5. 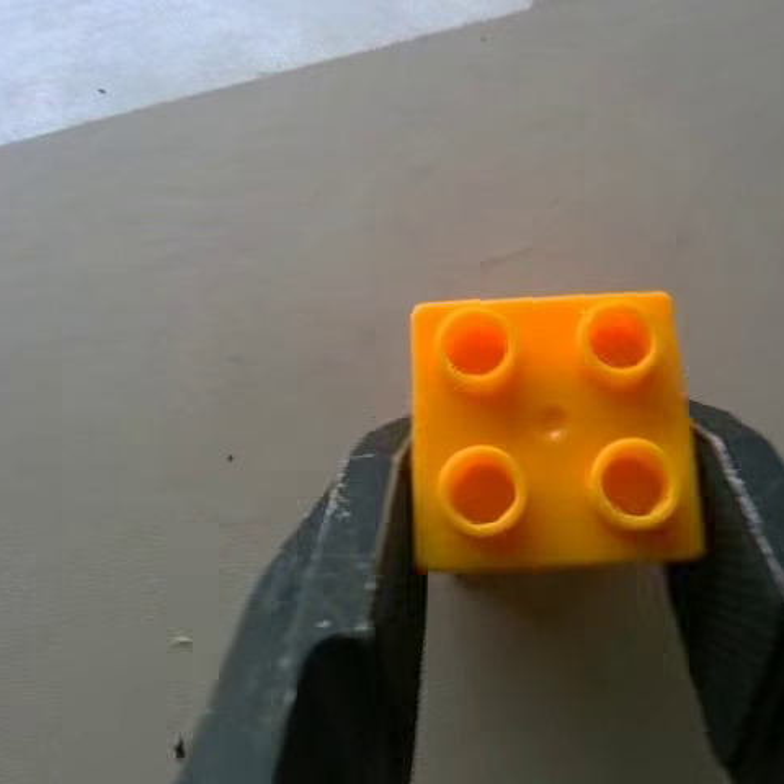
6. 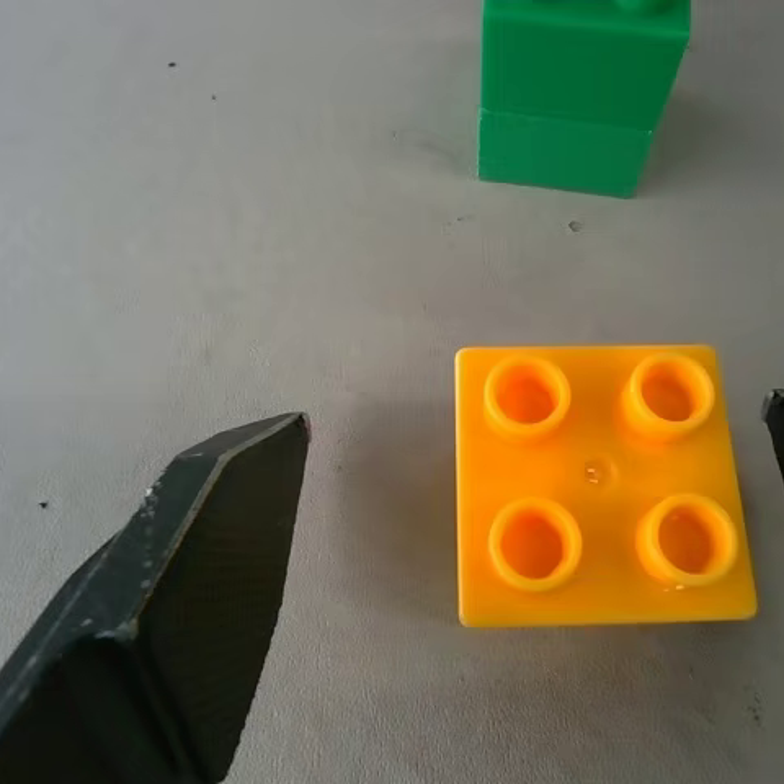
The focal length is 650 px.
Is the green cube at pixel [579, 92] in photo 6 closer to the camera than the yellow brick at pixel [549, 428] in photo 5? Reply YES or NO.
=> NO.
